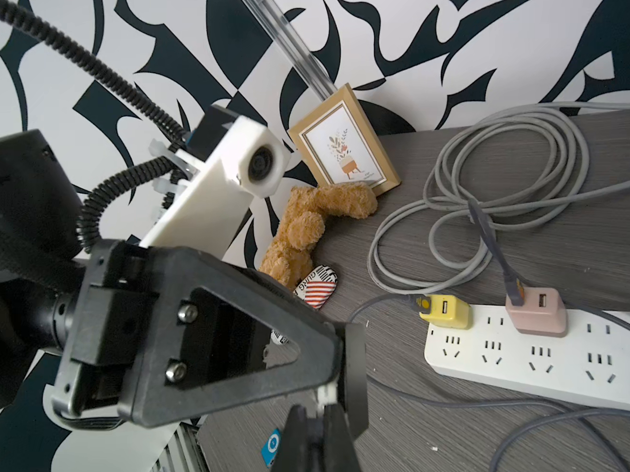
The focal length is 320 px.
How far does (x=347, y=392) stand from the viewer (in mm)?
113

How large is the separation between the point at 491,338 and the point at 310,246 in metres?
0.360

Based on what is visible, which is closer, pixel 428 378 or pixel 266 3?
pixel 428 378

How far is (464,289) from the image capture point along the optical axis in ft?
1.350

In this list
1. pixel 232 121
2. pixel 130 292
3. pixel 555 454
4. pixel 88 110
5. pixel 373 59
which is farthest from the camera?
pixel 373 59

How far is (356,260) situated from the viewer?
0.576 m

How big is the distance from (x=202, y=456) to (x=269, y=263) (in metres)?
0.352

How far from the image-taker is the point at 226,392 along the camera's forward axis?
4.59 inches

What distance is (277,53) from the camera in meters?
0.671

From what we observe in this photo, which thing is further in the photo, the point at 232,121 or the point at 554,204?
the point at 554,204

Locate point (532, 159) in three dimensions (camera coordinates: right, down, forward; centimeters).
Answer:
(30.2, -10.0, 44.4)

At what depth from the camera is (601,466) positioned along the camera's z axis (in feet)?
0.840

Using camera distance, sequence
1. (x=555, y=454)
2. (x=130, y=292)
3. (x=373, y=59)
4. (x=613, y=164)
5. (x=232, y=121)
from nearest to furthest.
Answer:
(x=130, y=292)
(x=232, y=121)
(x=555, y=454)
(x=613, y=164)
(x=373, y=59)

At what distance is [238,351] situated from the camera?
158 millimetres

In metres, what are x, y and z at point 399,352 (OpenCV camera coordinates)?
(0.112, 0.144, 0.424)

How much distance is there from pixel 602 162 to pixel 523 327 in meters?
0.230

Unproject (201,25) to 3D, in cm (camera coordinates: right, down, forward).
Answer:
(-20.5, -35.6, 58.4)

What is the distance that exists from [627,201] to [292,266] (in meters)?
0.460

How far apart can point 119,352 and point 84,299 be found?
0.080 feet

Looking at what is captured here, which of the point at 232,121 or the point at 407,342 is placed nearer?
the point at 232,121

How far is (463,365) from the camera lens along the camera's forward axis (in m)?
0.338

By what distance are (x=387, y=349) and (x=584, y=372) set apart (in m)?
0.215

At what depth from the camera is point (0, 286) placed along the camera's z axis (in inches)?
6.41
